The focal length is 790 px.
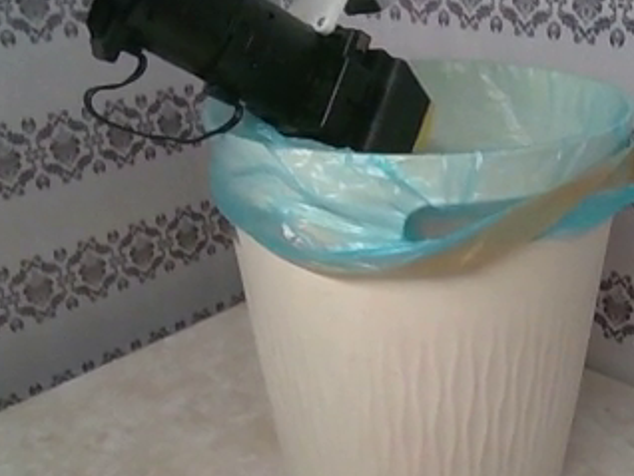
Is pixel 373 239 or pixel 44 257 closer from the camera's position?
pixel 373 239

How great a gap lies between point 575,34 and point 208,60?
14.52 inches

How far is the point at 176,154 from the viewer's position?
0.903 m

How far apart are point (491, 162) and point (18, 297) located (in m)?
0.578

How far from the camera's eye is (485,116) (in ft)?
2.019

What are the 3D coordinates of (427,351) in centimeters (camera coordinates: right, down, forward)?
(6.3, 6.5, 44.1)

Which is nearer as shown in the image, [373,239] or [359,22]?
[373,239]

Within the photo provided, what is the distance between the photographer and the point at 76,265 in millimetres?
852

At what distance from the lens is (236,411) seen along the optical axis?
719mm

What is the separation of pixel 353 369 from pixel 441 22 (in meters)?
0.420

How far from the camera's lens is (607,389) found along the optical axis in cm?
69.8

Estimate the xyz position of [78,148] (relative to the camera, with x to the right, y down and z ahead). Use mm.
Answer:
(-233, -86, 825)

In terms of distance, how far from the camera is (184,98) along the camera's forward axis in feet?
2.928

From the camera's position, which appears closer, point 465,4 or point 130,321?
point 465,4

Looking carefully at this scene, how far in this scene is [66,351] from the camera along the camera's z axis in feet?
2.847

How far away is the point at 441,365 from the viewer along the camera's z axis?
446mm

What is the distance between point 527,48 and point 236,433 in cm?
42.5

